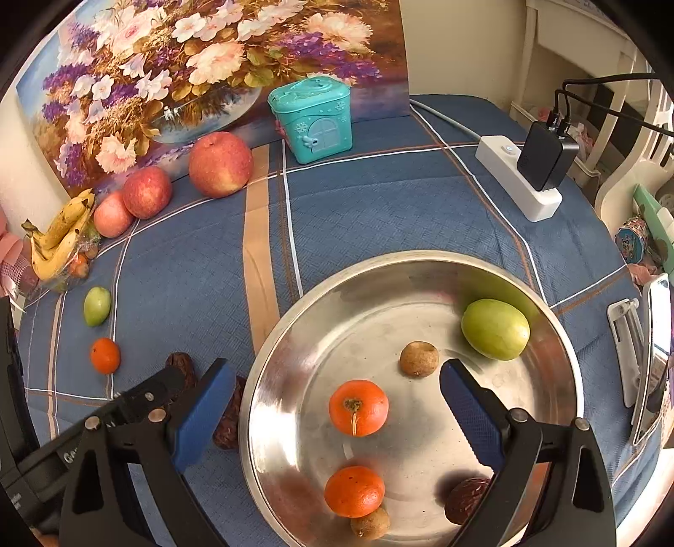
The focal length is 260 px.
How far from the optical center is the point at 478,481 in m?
0.11

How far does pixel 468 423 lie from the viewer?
0.08 m

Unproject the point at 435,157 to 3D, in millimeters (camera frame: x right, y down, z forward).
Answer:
(115, -153, 257)

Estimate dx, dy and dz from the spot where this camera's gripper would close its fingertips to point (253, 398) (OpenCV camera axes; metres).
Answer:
(-0.052, 0.031, 0.016)

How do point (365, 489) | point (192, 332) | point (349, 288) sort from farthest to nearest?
point (192, 332) > point (349, 288) > point (365, 489)

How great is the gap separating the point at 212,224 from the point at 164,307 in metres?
0.10

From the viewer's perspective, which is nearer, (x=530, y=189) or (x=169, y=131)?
(x=530, y=189)

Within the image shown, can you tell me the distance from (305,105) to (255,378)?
243 mm

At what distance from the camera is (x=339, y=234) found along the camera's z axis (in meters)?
0.22

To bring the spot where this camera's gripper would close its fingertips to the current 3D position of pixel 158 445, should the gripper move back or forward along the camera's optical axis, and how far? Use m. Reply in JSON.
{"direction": "back", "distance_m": 0.078}

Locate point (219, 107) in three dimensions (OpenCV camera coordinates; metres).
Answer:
(-0.154, -0.239, 0.252)

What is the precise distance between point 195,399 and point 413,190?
9.53 inches

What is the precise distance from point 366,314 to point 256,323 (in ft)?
0.28

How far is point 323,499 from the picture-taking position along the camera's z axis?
0.441 feet

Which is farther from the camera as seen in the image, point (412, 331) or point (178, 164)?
point (178, 164)

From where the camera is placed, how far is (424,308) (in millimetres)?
184

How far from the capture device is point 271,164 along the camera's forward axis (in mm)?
286

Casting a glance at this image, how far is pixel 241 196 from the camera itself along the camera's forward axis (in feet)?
0.86

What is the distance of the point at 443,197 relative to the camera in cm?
22.5

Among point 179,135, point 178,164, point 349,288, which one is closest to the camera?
point 349,288

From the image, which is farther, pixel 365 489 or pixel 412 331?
pixel 412 331

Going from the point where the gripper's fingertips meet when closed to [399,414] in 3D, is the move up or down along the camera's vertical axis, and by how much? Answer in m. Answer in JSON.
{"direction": "down", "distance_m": 0.049}

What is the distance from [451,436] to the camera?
0.15 m

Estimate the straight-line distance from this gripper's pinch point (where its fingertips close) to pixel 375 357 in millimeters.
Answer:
57

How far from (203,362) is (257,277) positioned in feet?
0.28

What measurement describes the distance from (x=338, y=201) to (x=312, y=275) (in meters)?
0.08

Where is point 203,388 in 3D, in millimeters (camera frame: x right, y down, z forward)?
(-49, 37, 82)
